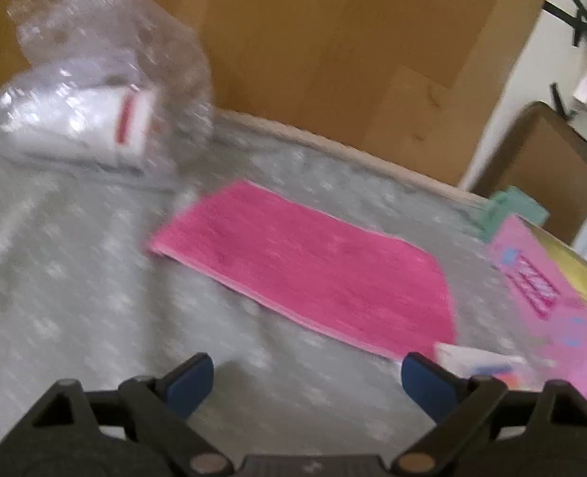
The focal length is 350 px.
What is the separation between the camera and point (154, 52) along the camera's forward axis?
0.290 metres

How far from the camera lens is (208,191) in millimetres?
314

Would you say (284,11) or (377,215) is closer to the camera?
(284,11)

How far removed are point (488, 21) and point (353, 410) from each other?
482mm

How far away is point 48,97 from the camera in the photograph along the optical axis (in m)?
0.232

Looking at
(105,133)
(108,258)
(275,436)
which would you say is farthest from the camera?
(105,133)

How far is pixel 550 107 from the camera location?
1.428 ft

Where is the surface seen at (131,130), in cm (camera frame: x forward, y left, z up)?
(26.3, 13.6, 9.3)

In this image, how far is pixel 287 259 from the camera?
244mm

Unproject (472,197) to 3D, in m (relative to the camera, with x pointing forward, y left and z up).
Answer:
(0.504, -0.281, 0.070)

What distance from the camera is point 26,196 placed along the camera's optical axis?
0.687ft

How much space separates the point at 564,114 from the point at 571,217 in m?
0.228

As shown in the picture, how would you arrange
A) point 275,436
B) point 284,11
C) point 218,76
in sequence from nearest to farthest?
1. point 275,436
2. point 284,11
3. point 218,76

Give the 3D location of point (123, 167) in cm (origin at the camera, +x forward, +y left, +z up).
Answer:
(27.1, 14.4, 6.2)

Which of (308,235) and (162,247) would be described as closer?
(162,247)

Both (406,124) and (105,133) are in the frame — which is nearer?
(105,133)

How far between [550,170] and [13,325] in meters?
0.694

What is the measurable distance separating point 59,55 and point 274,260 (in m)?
0.292

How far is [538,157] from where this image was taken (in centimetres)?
46.0

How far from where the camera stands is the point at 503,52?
378 mm

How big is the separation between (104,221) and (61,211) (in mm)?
38

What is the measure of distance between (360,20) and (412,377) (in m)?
0.378

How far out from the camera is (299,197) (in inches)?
15.12
